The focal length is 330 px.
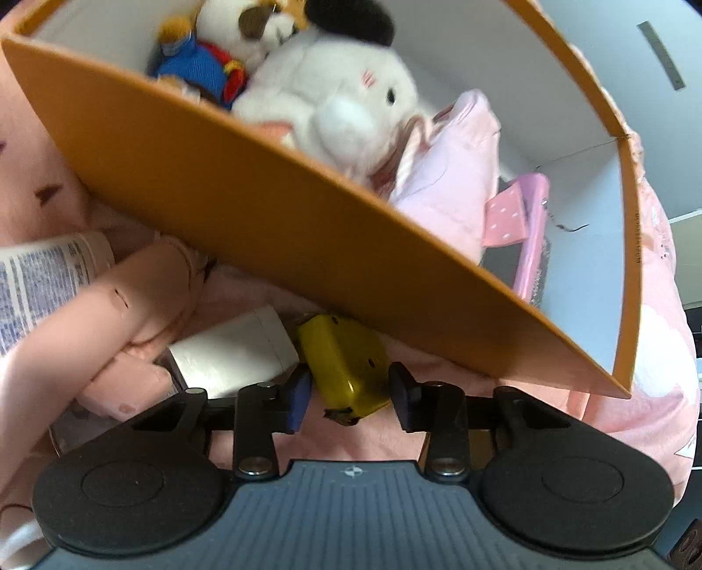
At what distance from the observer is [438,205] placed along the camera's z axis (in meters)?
0.096

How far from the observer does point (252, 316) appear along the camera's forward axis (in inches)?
5.88

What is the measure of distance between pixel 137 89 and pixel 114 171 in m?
0.055

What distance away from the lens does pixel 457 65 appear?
7.99 inches

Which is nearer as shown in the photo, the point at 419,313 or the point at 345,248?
the point at 345,248

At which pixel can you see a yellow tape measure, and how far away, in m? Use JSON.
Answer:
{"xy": [345, 368], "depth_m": 0.141}

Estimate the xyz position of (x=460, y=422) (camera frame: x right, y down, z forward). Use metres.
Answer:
(0.027, 0.034, 0.075)

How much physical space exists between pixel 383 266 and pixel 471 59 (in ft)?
0.726

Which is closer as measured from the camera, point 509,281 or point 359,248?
point 359,248

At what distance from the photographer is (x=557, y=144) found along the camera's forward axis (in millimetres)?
232

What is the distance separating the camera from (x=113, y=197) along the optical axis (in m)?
0.103

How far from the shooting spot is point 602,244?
18.8 cm

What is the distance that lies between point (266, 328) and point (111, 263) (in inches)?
3.22

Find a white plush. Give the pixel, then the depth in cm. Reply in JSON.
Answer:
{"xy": [338, 96], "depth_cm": 10.2}

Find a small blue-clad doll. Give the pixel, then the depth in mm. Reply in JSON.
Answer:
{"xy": [197, 65], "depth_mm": 101}

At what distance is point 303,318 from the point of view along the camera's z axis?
0.166 m

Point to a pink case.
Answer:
[531,236]

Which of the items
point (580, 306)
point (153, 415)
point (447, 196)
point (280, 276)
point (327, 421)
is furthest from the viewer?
point (580, 306)

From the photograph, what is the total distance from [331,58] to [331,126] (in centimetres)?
3.0

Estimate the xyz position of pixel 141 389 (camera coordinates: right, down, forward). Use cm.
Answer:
(-7.7, 3.6, 9.5)

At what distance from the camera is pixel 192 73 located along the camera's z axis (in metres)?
0.100
